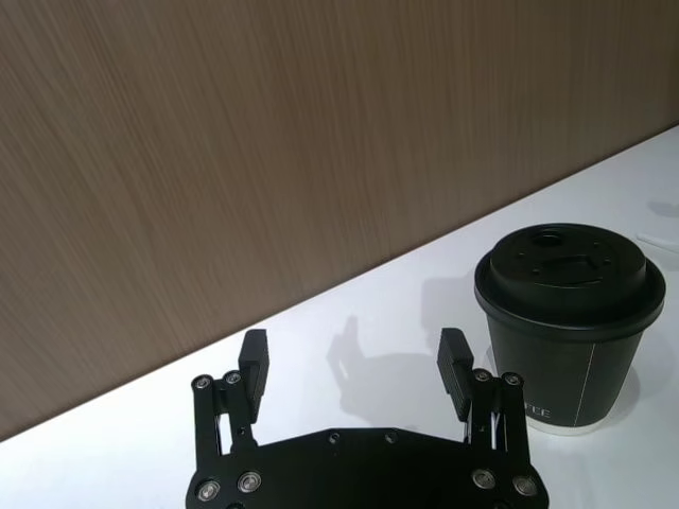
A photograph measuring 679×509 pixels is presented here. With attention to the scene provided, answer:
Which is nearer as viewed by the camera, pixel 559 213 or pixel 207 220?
pixel 207 220

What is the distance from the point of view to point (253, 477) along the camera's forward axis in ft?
0.365

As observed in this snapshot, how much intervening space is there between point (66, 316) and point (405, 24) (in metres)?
0.372

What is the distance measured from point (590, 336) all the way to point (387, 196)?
26.2 centimetres

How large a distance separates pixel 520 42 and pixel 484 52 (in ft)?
0.154

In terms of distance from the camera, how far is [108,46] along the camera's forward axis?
274 millimetres

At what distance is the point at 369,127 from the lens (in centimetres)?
38.4

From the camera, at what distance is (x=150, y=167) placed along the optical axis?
315mm

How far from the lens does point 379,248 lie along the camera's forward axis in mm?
444

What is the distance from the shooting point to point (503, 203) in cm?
50.0

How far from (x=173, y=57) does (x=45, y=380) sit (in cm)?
27.7

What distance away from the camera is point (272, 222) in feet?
1.239

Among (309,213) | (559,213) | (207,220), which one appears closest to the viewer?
(207,220)

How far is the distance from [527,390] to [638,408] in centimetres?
7.7

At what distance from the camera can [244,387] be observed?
0.156 metres

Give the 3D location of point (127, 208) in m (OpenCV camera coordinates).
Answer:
(-0.162, -0.037, 0.319)

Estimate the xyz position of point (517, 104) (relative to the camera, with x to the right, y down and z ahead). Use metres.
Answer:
(0.193, -0.165, 0.449)

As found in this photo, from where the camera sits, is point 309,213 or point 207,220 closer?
point 207,220

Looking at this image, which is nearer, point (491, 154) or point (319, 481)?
point (319, 481)

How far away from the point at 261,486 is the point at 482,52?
1.388ft

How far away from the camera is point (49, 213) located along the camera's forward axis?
11.68 inches

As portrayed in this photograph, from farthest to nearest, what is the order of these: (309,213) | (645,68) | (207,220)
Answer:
(645,68), (309,213), (207,220)

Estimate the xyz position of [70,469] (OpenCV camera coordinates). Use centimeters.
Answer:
(-19.6, 15.6, 30.2)
